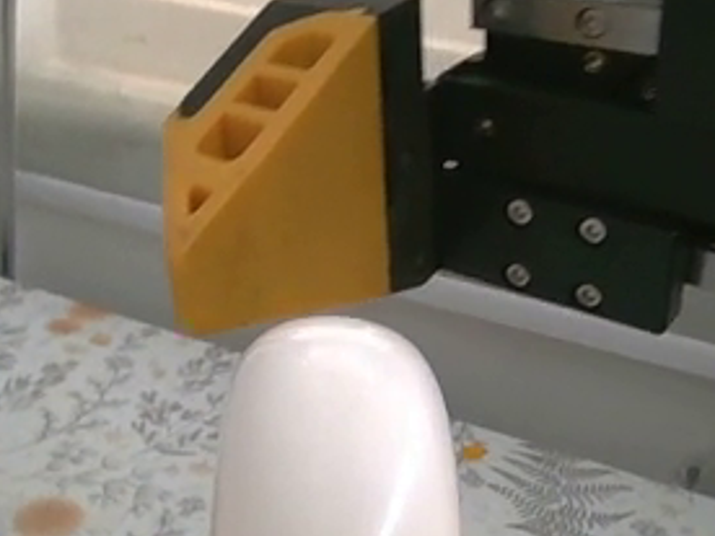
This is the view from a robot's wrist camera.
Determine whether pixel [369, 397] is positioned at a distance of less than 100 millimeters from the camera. yes
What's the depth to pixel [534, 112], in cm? approximately 19.7 centimeters
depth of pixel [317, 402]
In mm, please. approximately 79 millimeters
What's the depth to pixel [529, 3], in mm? approximately 194 millimeters
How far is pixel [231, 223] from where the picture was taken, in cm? approximately 16.3 centimeters
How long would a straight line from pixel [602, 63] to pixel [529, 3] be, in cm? approximately 1.8 centimeters
